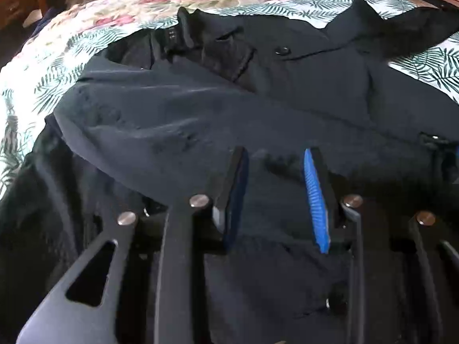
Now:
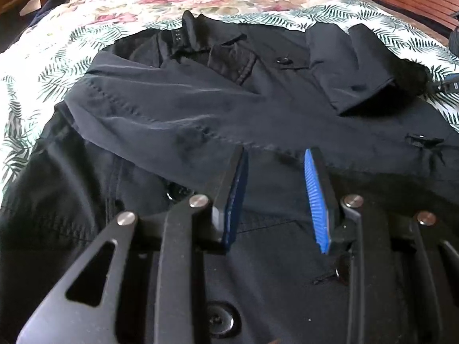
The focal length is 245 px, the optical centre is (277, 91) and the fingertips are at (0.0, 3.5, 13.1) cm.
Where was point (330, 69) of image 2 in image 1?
[332, 58]
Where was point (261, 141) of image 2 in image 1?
[252, 146]
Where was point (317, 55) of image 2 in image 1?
[319, 43]
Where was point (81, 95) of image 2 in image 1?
[69, 105]
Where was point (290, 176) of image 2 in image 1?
[282, 190]
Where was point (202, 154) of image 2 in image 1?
[181, 164]
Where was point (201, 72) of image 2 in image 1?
[193, 71]
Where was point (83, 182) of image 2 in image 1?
[66, 199]
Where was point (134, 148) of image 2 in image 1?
[115, 160]
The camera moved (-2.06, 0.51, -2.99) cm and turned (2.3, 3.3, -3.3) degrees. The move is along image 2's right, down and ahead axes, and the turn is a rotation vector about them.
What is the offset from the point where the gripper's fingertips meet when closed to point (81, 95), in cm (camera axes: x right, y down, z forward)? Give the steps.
In image 1: (69, 105)
Lens distortion: too large to triangulate
Depth: about 22.2 cm
Right of the camera: about -23.3 cm
Down from the camera: about 0.5 cm
From the fingertips = (right, down, depth) - fingertips = (-23.3, 0.5, 22.2) - (0.0, 3.5, 13.1) = (-23.3, -3.0, 9.1) cm
If I closed now, would that point be between the fingertips? no
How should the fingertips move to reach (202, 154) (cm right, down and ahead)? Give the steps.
In image 1: (181, 164)
Lens distortion: too large to triangulate
Depth: about 19.4 cm
Right of the camera: about -6.3 cm
Down from the camera: about 5.3 cm
From the fingertips = (right, down, depth) - fingertips = (-6.3, 5.3, 19.4) - (0.0, 3.5, 13.1) = (-6.3, 1.8, 6.3) cm
If I closed now, would that point be between the fingertips? no
